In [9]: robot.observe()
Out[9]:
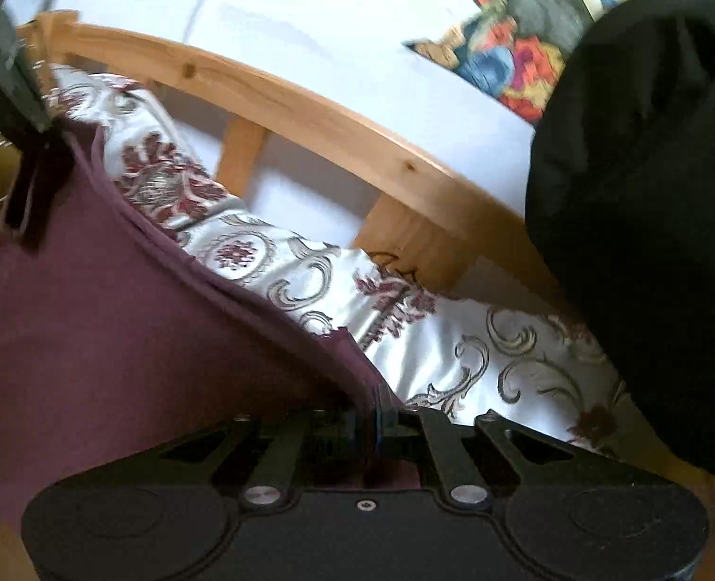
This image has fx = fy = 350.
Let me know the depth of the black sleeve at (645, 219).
0.086 meters

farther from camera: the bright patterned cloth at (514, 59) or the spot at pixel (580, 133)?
the bright patterned cloth at (514, 59)

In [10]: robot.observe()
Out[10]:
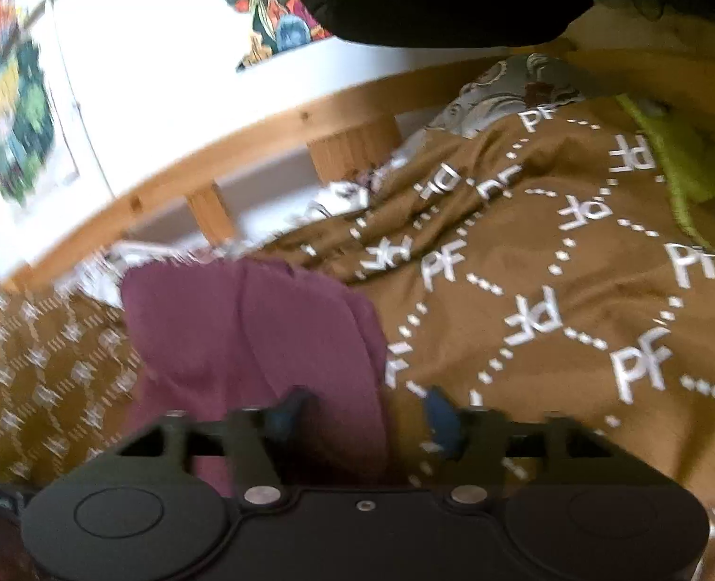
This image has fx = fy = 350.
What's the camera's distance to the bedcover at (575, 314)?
0.161 meters

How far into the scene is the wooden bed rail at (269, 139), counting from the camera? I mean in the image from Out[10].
0.427 meters

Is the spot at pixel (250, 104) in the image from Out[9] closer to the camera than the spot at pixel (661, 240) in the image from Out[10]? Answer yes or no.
no

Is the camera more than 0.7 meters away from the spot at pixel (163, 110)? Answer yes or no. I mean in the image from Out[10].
no

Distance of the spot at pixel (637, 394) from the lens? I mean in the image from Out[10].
0.116 meters

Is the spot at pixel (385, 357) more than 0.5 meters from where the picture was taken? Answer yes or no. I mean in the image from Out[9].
no

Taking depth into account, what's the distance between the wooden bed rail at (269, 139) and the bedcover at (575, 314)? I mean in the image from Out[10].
0.412 meters

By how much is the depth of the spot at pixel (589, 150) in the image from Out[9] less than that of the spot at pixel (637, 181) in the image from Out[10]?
0.059 meters

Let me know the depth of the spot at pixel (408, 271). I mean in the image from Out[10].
0.249 meters

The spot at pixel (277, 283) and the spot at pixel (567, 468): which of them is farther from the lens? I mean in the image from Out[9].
the spot at pixel (277, 283)

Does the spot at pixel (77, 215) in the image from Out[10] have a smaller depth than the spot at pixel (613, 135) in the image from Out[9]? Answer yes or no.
no

